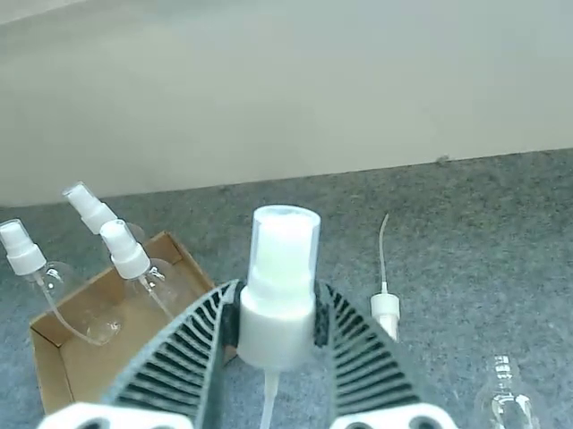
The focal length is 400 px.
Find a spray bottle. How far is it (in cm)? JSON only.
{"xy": [277, 295], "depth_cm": 11.1}
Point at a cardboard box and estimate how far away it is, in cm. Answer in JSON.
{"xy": [76, 370], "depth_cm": 37.6}
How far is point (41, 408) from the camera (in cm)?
36.0
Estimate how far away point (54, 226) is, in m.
0.56
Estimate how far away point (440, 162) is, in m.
0.44
